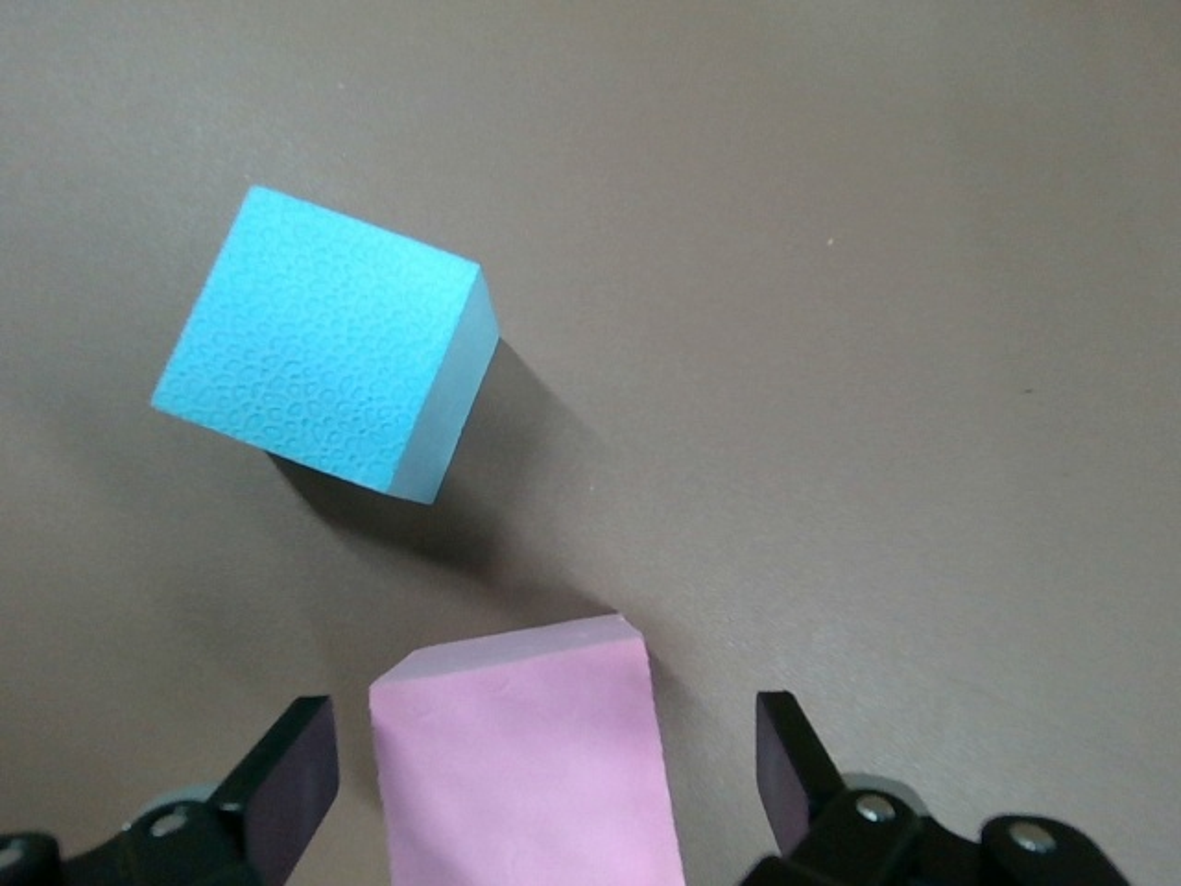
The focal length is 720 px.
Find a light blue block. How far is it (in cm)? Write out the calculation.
Location: (338, 342)
Opposite edges: (291, 458), (379, 228)
Size in pixels = √((379 − 291)² + (458 − 228)²) = 246 px
Physical size ≈ 5.7 cm
Depth = focal length × physical size / size in pixels = 720 × 5.7 / 246 = 16.7 cm
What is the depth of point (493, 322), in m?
0.209
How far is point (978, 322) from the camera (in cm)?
23.7
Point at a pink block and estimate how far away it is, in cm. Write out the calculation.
Location: (523, 757)
Opposite edges: (382, 793), (661, 747)
Size in pixels = √((661 − 382)² + (793 − 747)²) = 283 px
Physical size ≈ 6.1 cm
Depth = focal length × physical size / size in pixels = 720 × 6.1 / 283 = 15.5 cm
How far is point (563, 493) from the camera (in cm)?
22.3
